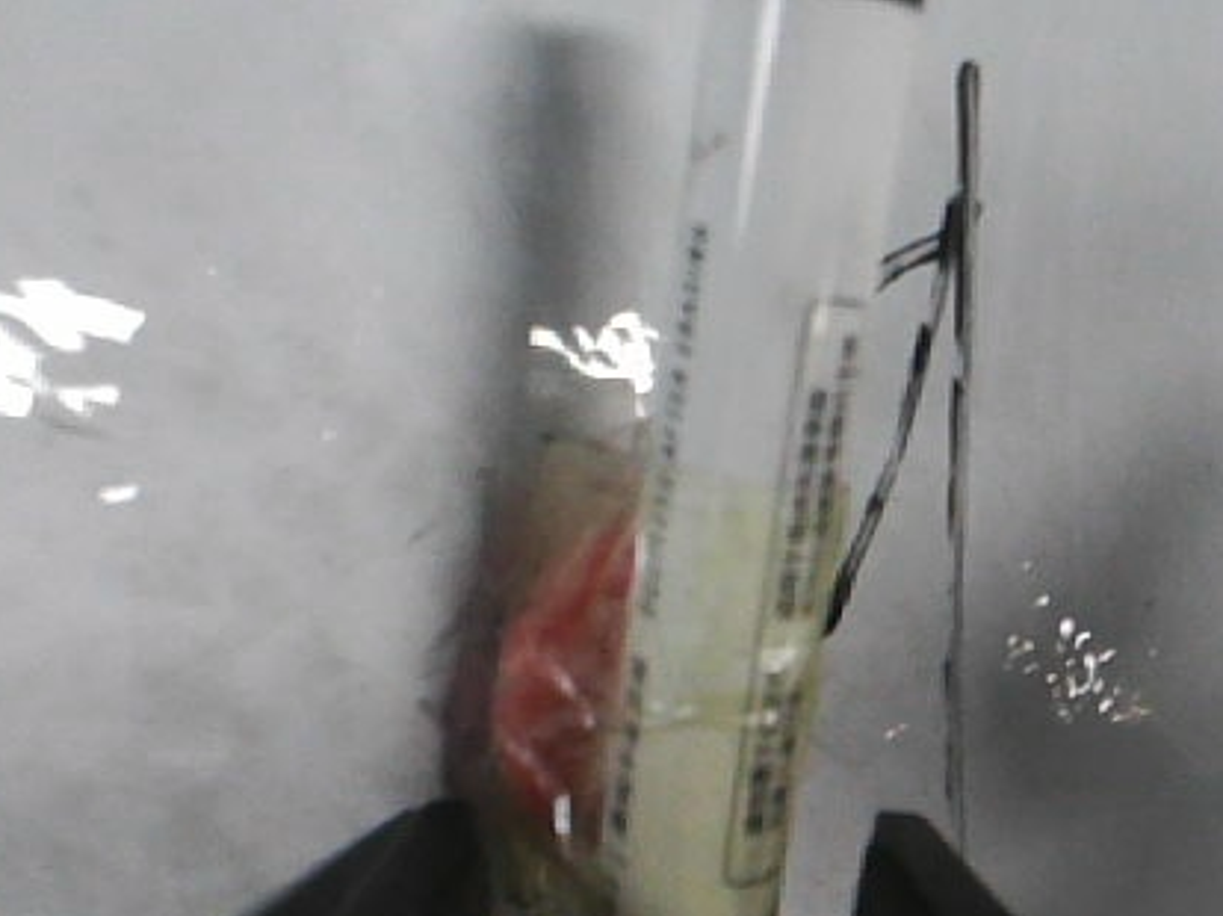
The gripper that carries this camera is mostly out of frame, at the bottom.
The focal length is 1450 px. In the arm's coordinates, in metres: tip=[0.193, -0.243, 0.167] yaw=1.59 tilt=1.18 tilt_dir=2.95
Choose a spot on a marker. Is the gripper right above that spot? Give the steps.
Marker: pixel (816, 4)
Going straight down, the gripper lands at: (664, 913)
Gap right in the picture ≈ -0.020 m (as if seen from straight overhead; perspective puts the point's pixel right of the landing spot)
Gap up in the picture ≈ 0.034 m
Picture right, in the arm's axes = (cos(yaw), sin(yaw)) = (cos(1.59), sin(1.59)) = (-0.019, 1.000)
Picture up, in the arm's axes = (-sin(yaw), cos(yaw)) = (-1.000, -0.019)
Move = gap right * picture right + gap up * picture up = -0.020 * (-0.019, 1.000) + 0.034 * (-1.000, -0.019) = (-0.034, -0.021) m
Target = tip + move = (0.193, -0.243) + (-0.034, -0.021) = (0.159, -0.264) m
Length of the move = sqrt((-0.034)^2 + (-0.021)^2) = 0.040 m
Lined up (within 0.02 m)? 0.040 >= 0.02, so no
